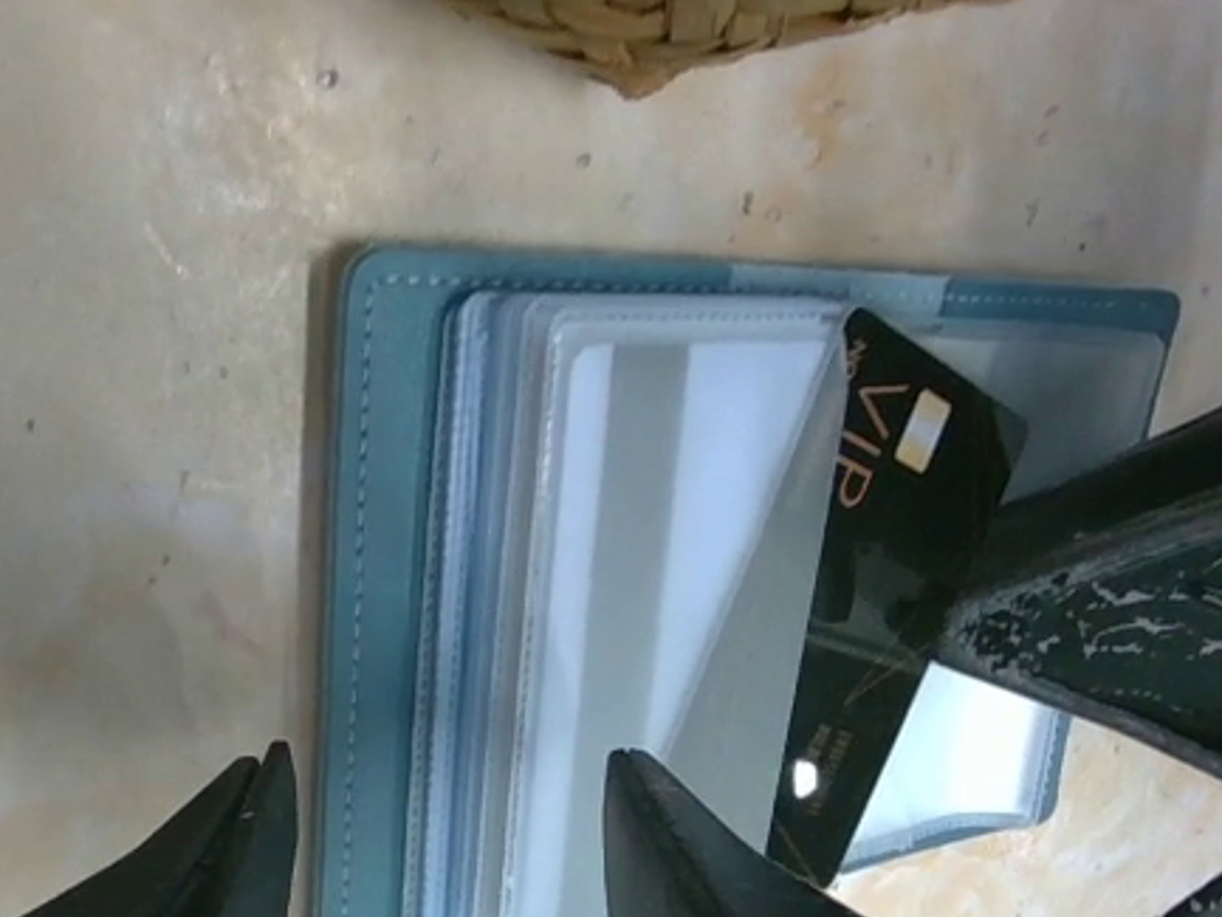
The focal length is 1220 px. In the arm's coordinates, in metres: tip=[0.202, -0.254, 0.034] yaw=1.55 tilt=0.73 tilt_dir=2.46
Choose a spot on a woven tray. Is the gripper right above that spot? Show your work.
Woven tray: pixel (644, 15)
Where the gripper would land: (386, 736)
Error right in the picture ≈ 0.011 m
Error up in the picture ≈ 0.083 m
Picture right, in the arm's axes = (cos(yaw), sin(yaw)) = (cos(1.55), sin(1.55)) = (0.021, 1.000)
Picture up, in the arm's axes = (-sin(yaw), cos(yaw)) = (-1.000, 0.021)
Move = error right * picture right + error up * picture up = 0.011 * (0.021, 1.000) + 0.083 * (-1.000, 0.021) = (-0.083, 0.013) m
Goal = tip + move = (0.202, -0.254) + (-0.083, 0.013) = (0.119, -0.241) m
Distance to move = sqrt((-0.083)^2 + 0.013^2) = 0.084 m
Lined up (within 0.02 m)? 0.084 >= 0.02, so no
